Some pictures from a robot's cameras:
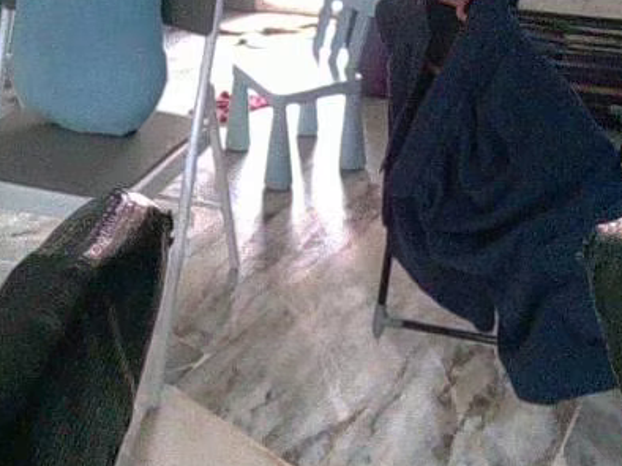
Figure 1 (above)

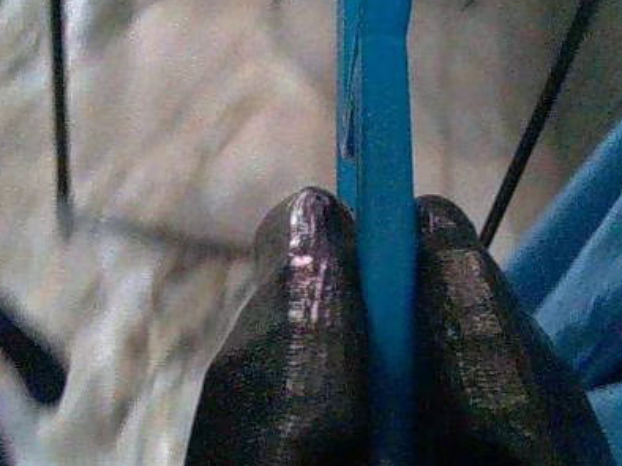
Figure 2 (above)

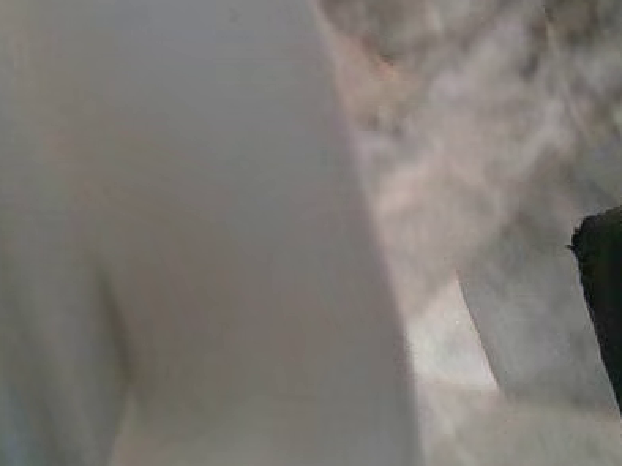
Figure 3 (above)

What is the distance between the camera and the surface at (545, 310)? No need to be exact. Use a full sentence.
The distance from the camera to the surface at (545, 310) comes out to 85 centimeters.
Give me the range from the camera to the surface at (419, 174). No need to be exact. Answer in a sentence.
Relative to the camera, the surface at (419, 174) sits at a depth of 94 centimeters.
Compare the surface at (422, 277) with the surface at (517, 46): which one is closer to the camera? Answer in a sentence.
Of the surface at (517, 46) and the surface at (422, 277), the one nearer the lens is the surface at (422, 277).
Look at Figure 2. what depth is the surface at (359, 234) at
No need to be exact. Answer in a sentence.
The photo places the surface at (359, 234) at a depth of 8 centimeters.
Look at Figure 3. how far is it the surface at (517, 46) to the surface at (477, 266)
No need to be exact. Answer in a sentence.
As the crow flies, the surface at (517, 46) to the surface at (477, 266) is 43 centimeters.
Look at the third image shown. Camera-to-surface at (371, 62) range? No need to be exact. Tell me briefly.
The surface at (371, 62) is at a depth of 105 centimeters.
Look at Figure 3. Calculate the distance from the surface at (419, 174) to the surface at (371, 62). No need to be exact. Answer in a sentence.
Measured in 3D, the distance from the surface at (419, 174) to the surface at (371, 62) is 23 centimeters.
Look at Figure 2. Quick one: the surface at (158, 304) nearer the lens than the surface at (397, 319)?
No
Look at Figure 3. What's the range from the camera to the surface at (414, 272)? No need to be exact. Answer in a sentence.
The camera is separated from the surface at (414, 272) by 87 centimeters.
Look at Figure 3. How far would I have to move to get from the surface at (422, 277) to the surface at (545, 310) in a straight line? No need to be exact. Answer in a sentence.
The 3D distance between the surface at (422, 277) and the surface at (545, 310) comes to 17 centimeters.
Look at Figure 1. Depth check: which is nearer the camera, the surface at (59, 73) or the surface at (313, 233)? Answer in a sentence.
The surface at (59, 73) and the surface at (313, 233) differ in depth, and the closer of them is the surface at (59, 73).
